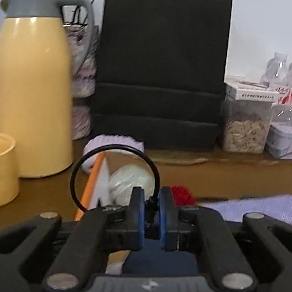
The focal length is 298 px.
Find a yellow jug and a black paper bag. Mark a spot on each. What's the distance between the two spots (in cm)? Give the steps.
Yellow jug: at (30, 94), depth: about 40.9 cm
Black paper bag: at (162, 70), depth: about 57.4 cm
Offset across the image: about 20.7 cm
Depth offset = 57.4 - 40.9 = 16.5 cm
Total distance = sqrt(offset across the image^2 + depth offset^2) = sqrt(20.7^2 + 16.5^2) = 26.5 cm
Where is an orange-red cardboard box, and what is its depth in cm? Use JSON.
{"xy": [93, 186], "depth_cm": 31.3}
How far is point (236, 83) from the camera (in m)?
0.594
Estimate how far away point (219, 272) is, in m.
0.062
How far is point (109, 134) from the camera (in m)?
0.607
